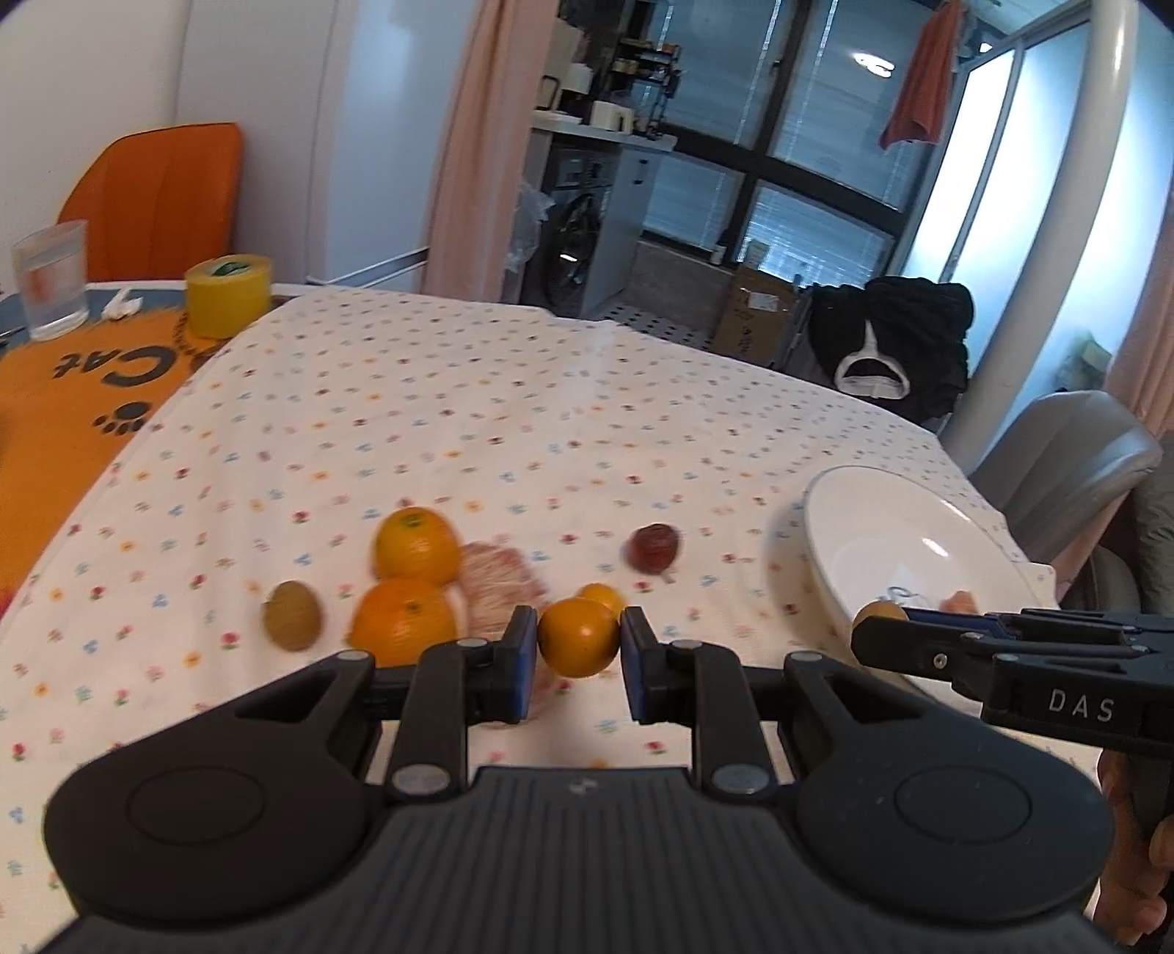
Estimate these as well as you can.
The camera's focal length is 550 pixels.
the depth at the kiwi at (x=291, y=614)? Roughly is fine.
7 inches
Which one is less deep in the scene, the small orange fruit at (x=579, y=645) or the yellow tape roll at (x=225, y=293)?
the small orange fruit
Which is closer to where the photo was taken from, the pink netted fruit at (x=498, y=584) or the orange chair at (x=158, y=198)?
the pink netted fruit
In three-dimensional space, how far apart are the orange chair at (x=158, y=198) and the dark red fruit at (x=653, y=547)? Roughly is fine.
43 inches
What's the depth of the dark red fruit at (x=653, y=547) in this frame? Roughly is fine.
11 inches
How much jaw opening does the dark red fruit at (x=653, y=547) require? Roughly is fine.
1 inch
